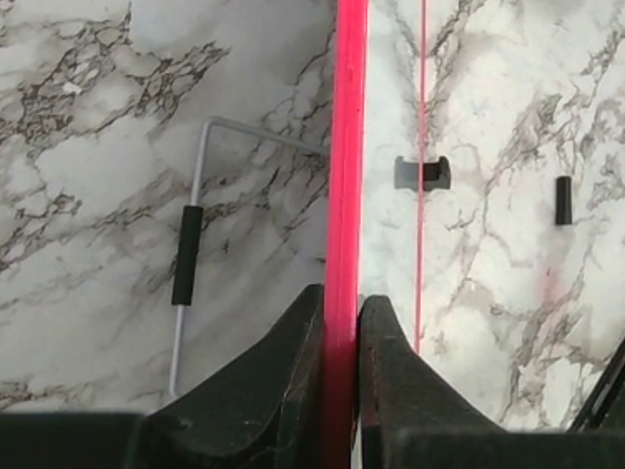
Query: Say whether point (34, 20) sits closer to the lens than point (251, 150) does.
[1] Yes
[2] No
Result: [1] Yes
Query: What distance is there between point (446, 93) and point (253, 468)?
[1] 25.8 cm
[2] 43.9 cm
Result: [2] 43.9 cm
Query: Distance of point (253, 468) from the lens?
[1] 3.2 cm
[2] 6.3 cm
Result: [2] 6.3 cm
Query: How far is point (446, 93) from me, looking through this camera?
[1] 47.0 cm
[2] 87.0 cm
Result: [1] 47.0 cm
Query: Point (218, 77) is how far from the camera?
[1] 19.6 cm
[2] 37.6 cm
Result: [2] 37.6 cm
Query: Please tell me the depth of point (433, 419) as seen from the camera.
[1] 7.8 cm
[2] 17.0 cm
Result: [1] 7.8 cm
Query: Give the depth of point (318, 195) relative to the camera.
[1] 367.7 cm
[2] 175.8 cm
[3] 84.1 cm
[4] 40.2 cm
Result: [4] 40.2 cm
